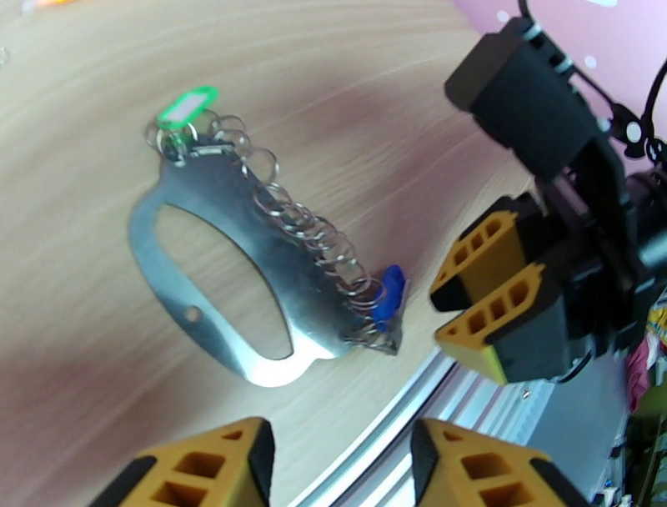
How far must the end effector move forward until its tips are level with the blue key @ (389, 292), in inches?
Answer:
4.8 inches
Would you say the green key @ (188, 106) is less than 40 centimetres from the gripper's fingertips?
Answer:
yes
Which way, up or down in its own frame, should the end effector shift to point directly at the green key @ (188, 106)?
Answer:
up
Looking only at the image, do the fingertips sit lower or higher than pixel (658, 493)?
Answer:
higher
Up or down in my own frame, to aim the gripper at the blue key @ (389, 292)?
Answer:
down
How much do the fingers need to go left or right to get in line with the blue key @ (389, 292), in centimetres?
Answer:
2.7 centimetres right
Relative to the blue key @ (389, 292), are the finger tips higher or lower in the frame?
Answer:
lower
